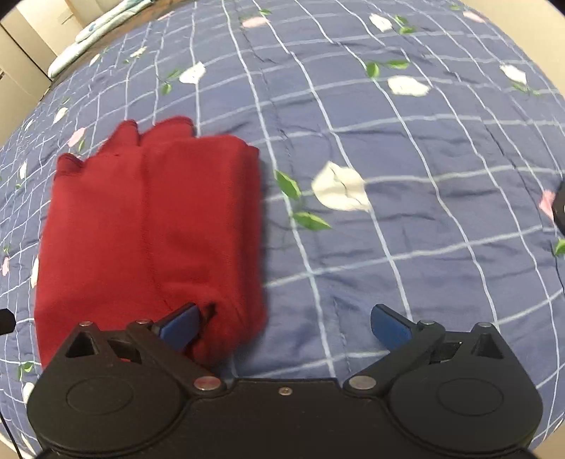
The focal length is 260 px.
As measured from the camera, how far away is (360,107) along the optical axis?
0.226 metres

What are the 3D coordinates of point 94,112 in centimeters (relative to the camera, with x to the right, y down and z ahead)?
(-34.7, -23.8, 34.0)

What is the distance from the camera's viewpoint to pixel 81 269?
174mm

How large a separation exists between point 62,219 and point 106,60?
521 millimetres

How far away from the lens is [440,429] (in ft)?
0.119

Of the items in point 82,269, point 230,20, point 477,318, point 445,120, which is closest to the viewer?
point 477,318

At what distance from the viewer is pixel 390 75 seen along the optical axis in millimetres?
235

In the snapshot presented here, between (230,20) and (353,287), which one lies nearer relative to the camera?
(353,287)

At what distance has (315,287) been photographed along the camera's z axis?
18.5 cm

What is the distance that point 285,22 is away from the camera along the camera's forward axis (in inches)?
11.95

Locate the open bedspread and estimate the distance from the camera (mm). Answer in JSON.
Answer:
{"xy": [406, 211], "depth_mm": 189}

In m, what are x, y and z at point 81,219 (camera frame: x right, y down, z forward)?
(-0.191, -0.023, 0.191)

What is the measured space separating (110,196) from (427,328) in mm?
255

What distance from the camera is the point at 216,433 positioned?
0.040 m

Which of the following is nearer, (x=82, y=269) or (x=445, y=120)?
(x=82, y=269)

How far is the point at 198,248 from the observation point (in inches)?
6.90

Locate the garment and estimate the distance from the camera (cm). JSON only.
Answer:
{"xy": [148, 229], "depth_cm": 18.1}

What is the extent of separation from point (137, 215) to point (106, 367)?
16.3 cm
